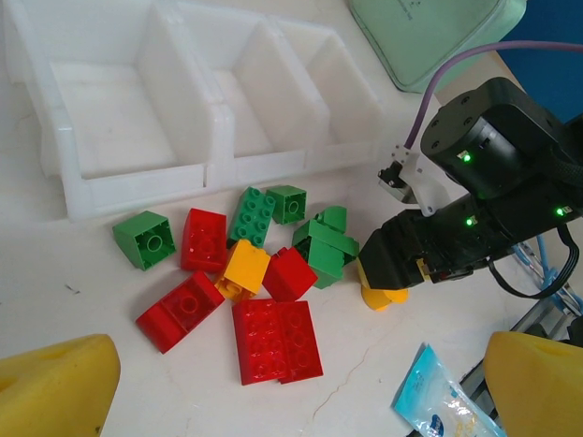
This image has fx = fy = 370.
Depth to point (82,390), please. about 0.081 meters
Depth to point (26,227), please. about 0.254 meters
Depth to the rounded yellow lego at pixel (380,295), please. about 0.376 meters
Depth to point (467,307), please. about 0.494 meters
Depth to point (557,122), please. about 0.255 meters
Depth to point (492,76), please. about 0.744 meters
